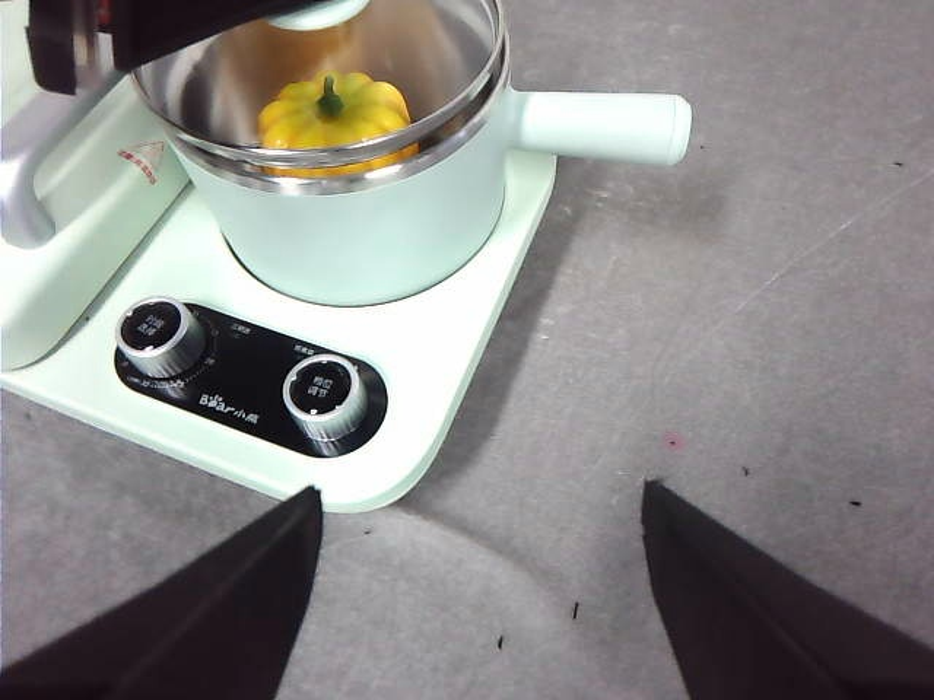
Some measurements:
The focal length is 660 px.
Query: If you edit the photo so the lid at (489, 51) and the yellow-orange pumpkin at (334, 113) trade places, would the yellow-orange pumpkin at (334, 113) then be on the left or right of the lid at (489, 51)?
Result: right
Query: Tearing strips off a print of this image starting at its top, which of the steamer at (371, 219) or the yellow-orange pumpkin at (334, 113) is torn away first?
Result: the yellow-orange pumpkin
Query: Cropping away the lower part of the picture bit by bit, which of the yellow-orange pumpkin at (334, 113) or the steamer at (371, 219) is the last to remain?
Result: the yellow-orange pumpkin
